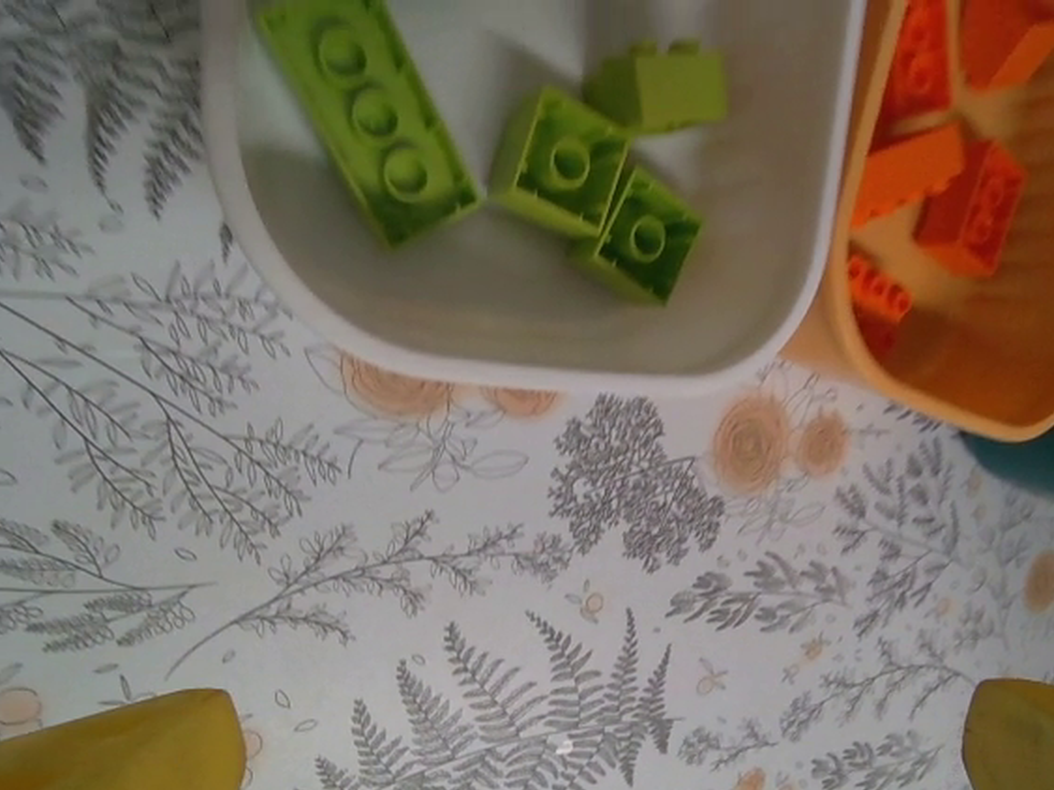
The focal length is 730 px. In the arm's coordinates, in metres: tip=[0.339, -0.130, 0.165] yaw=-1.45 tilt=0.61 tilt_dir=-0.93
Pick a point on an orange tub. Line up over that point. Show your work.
Orange tub: pixel (991, 356)
Where the gripper would land: (343, 498)
Error right in the image: about 0.275 m
Error up in the image: about 0.034 m
Image right, in the arm's axes = (cos(yaw), sin(yaw)) = (cos(-1.45), sin(-1.45)) = (0.121, -0.993)
Image up, in the arm's axes = (-sin(yaw), cos(yaw)) = (0.993, 0.121)
Move = error right * image right + error up * image up = 0.275 * (0.121, -0.993) + 0.034 * (0.993, 0.121) = (0.067, -0.269) m
Target = tip + move = (0.339, -0.130) + (0.067, -0.269) = (0.406, -0.399) m
Distance to move = sqrt(0.067^2 + (-0.269)^2) = 0.277 m
Lined up before moving (within 0.02 m)? 0.277 >= 0.02, so no
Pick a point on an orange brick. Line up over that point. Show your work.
Orange brick: pixel (908, 169)
Where the gripper would land: (343, 498)
Error right in the image: about 0.203 m
Error up in the image: about 0.106 m
Image right, in the arm's axes = (cos(yaw), sin(yaw)) = (cos(-1.45), sin(-1.45)) = (0.121, -0.993)
Image up, in the arm's axes = (-sin(yaw), cos(yaw)) = (0.993, 0.121)
Move = error right * image right + error up * image up = 0.203 * (0.121, -0.993) + 0.106 * (0.993, 0.121) = (0.130, -0.189) m
Target = tip + move = (0.339, -0.130) + (0.130, -0.189) = (0.469, -0.319) m
Distance to move = sqrt(0.130^2 + (-0.189)^2) = 0.229 m
Lined up before moving (within 0.02 m)? 0.229 >= 0.02, so no
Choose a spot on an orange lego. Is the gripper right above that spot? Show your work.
Orange lego: pixel (1008, 36)
Where the gripper would land: (343, 498)
Error right in the image: about 0.273 m
Error up in the image: about 0.166 m
Image right, in the arm's axes = (cos(yaw), sin(yaw)) = (cos(-1.45), sin(-1.45)) = (0.121, -0.993)
Image up, in the arm's axes = (-sin(yaw), cos(yaw)) = (0.993, 0.121)
Move = error right * image right + error up * image up = 0.273 * (0.121, -0.993) + 0.166 * (0.993, 0.121) = (0.198, -0.251) m
Target = tip + move = (0.339, -0.130) + (0.198, -0.251) = (0.537, -0.381) m
Distance to move = sqrt(0.198^2 + (-0.251)^2) = 0.320 m
Lined up (within 0.02 m)? 0.320 >= 0.02, so no
